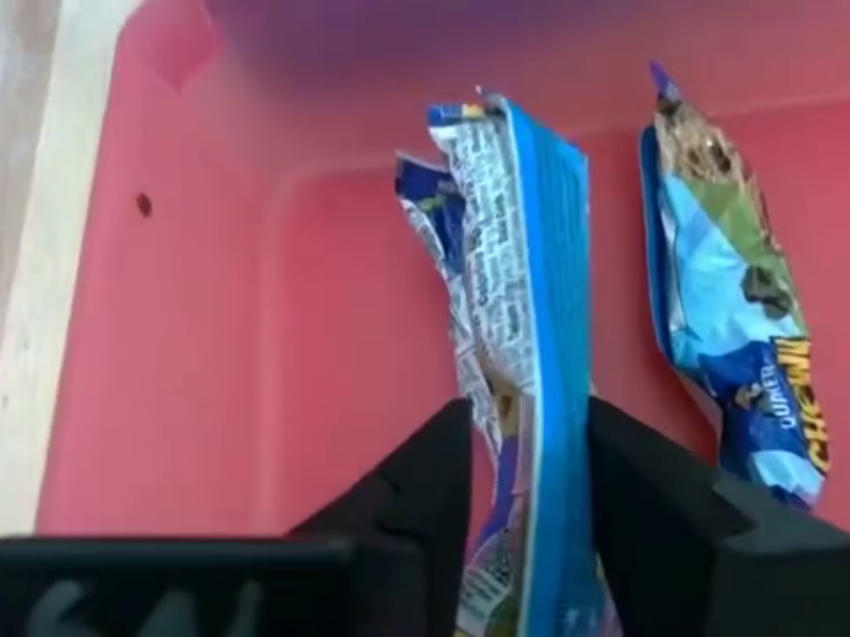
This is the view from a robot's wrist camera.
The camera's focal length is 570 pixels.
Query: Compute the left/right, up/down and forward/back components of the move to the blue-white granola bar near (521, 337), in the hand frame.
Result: 2 millimeters left, 20 millimeters up and 8 millimeters back.
